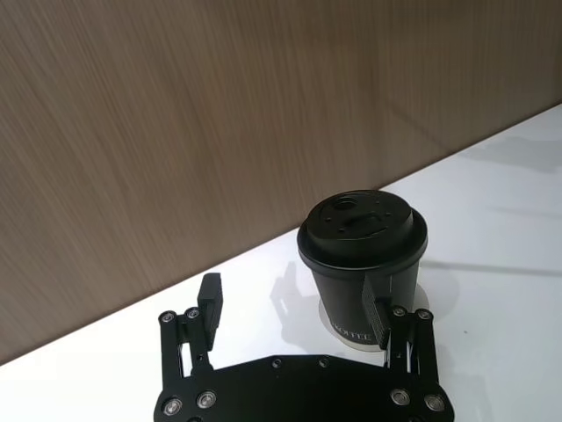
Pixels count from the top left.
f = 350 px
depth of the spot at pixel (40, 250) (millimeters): 316
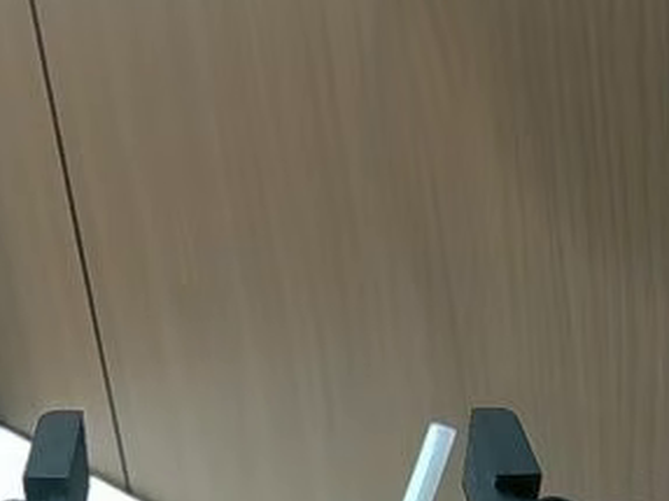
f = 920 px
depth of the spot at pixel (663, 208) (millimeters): 320
